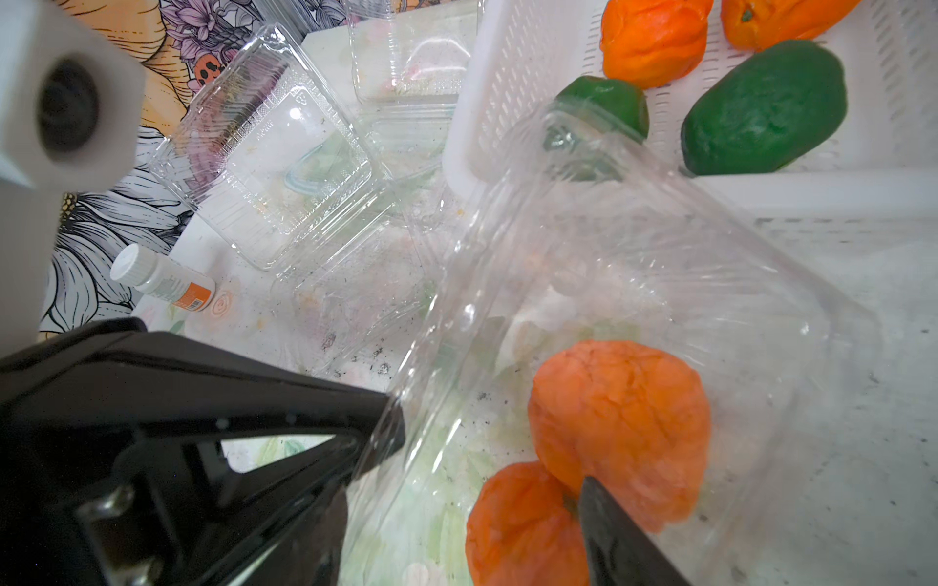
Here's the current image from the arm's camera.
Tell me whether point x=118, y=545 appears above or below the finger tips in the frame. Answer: Point x=118, y=545 appears below the finger tips in the frame.
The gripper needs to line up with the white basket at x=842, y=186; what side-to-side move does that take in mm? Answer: 132 mm to the right to line up with the white basket.
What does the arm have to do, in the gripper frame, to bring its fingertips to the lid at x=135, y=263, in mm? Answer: The TCP reaches the lid at x=135, y=263 after a tool-frame translation of 330 mm to the left, 24 mm down and 248 mm forward.
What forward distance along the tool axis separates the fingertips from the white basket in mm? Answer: 58 mm ahead.
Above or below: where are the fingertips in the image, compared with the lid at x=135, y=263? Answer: In the image, the fingertips are below the lid at x=135, y=263.
